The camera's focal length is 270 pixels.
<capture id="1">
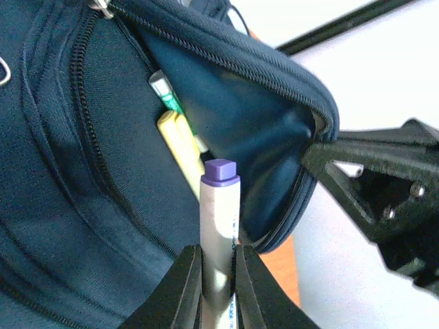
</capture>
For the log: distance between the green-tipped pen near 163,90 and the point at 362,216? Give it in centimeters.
Around 16.5 cm

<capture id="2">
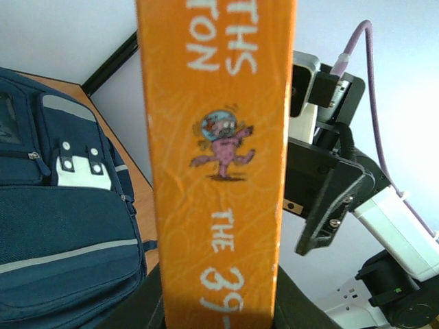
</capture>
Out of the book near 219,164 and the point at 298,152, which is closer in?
The book near 219,164

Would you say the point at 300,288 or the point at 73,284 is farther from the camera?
The point at 300,288

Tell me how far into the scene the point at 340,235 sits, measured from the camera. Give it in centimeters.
Around 71.7 cm

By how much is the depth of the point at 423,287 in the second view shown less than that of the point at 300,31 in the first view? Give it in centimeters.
33.8 cm

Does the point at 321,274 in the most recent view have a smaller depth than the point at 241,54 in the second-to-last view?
No

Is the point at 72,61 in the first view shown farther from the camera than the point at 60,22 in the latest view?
No

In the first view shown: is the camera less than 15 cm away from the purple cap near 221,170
Yes

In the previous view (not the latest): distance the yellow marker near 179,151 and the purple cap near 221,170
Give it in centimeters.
Around 14.6 cm

